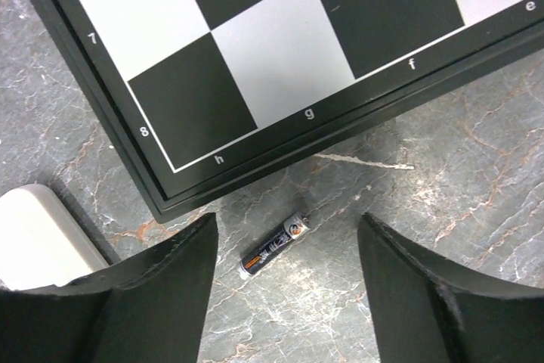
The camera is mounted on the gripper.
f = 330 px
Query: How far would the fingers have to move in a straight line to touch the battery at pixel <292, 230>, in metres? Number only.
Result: 0.009
